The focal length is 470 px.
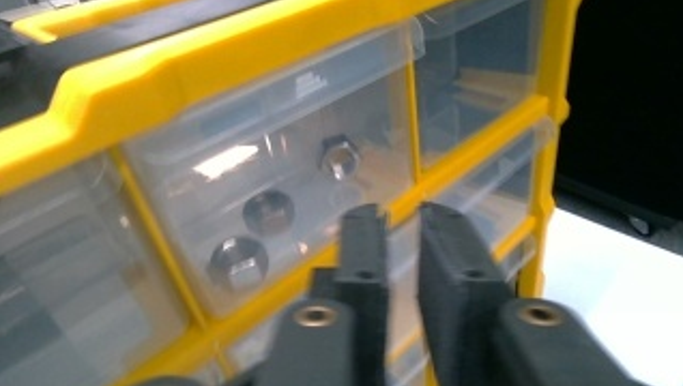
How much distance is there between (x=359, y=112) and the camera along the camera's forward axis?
19.5cm

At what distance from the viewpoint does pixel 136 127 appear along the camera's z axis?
0.12 meters

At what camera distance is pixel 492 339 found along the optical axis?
0.07 metres

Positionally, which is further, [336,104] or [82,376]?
[336,104]

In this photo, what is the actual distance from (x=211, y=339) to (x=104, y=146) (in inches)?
3.41

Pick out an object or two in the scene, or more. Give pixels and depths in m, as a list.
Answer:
- top-row drawer (271,174): 0.174 m

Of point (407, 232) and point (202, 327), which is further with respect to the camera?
point (407, 232)

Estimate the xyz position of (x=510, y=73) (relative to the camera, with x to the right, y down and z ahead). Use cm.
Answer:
(9.6, -6.8, 26.6)

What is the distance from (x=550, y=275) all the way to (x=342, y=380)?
1.431 feet

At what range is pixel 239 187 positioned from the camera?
0.17 metres

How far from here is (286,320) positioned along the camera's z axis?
71 mm

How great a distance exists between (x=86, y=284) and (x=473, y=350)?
118 millimetres

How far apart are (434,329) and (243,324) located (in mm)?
111

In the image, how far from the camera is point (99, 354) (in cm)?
15.2

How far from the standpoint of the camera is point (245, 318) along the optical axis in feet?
0.60

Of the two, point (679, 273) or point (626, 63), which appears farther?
point (626, 63)

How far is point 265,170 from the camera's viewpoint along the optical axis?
17.1 cm

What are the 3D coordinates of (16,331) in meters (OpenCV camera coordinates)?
(-0.092, 0.039, 0.132)
